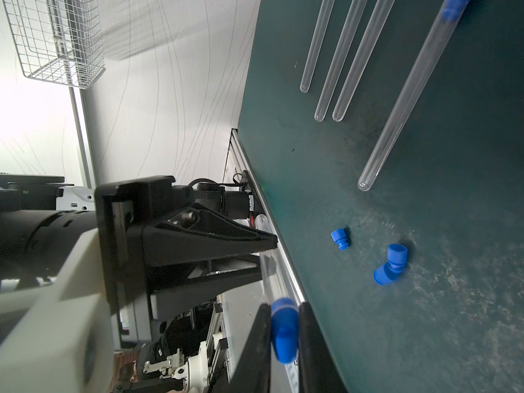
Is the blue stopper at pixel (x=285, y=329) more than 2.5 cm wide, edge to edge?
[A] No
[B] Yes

A

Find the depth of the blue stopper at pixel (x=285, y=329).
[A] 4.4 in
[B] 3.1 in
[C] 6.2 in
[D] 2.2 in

B

